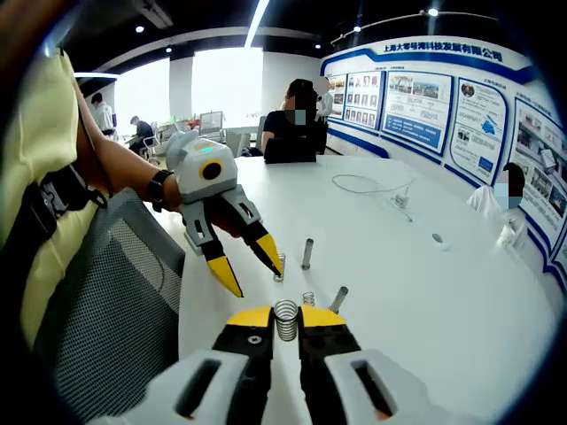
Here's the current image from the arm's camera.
Determine whether the point at (266, 247) or the spring near (285, 312) is closer to the camera. Format: JSON

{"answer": "spring near (285, 312)"}

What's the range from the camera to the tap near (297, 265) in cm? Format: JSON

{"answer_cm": null}

